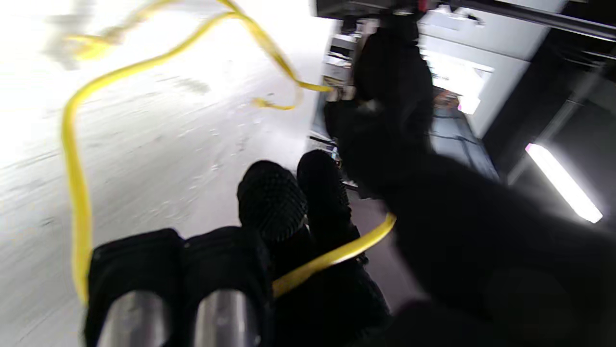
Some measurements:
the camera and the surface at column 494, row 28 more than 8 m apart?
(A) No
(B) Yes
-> (A) No
